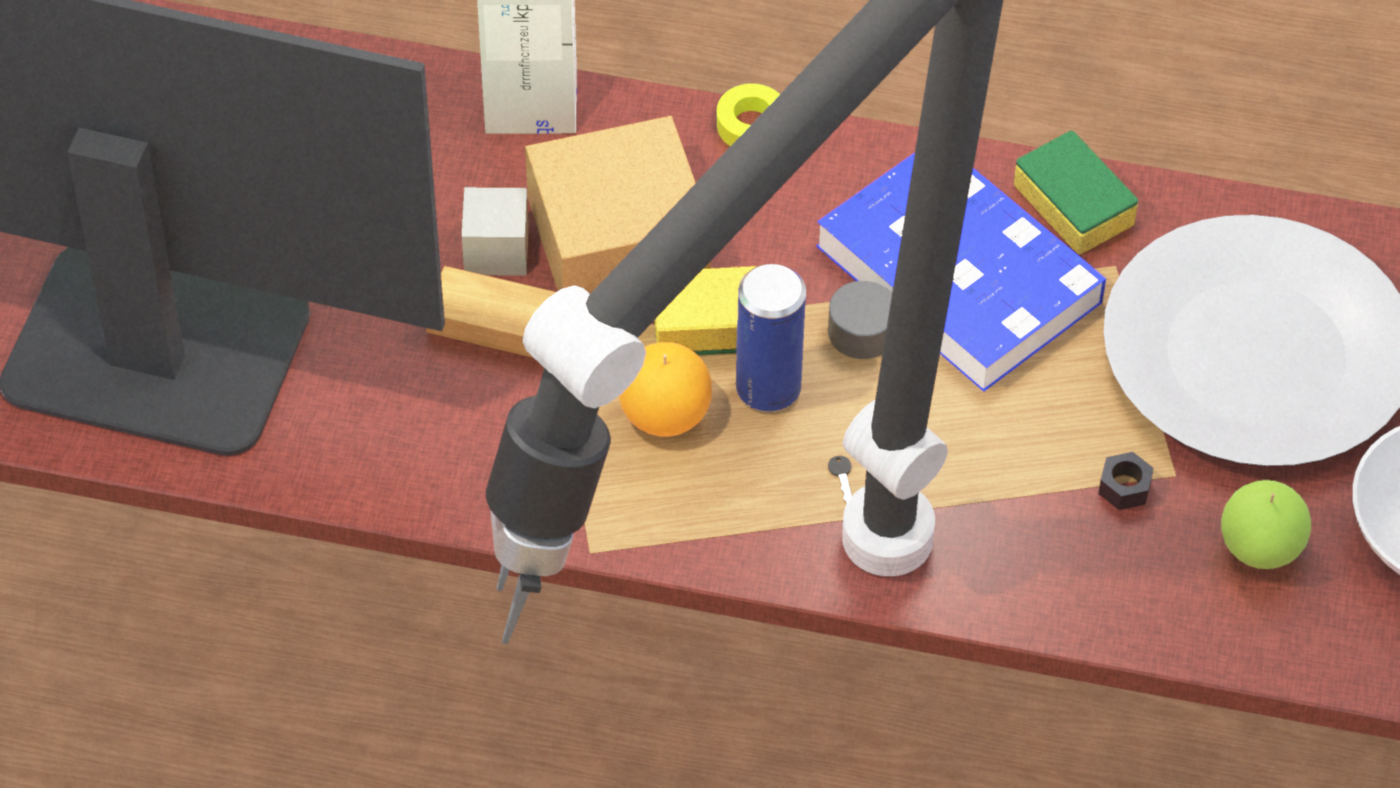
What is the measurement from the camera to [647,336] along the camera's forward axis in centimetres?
308.9

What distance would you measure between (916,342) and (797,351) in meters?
0.264

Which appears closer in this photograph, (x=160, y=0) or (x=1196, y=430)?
(x=1196, y=430)

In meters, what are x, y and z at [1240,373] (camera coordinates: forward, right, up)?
(3.067, 0.438, 0.017)

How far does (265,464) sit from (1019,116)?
1.356 metres

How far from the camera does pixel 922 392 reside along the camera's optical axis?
2789 millimetres

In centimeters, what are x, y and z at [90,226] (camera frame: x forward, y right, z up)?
(290.8, -46.8, 12.9)

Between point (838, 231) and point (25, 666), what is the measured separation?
3.452 feet

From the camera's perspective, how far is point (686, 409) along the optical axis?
2986mm

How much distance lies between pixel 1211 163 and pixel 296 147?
1.541 meters

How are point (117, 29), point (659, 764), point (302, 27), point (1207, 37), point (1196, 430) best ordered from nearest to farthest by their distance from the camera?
point (117, 29)
point (1196, 430)
point (302, 27)
point (659, 764)
point (1207, 37)

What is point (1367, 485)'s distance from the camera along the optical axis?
2.976 meters

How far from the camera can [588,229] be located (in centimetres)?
306.6

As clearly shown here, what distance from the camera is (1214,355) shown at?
3077mm

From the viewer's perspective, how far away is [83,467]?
9.877ft

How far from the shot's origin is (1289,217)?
124.70 inches

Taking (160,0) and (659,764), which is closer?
(160,0)
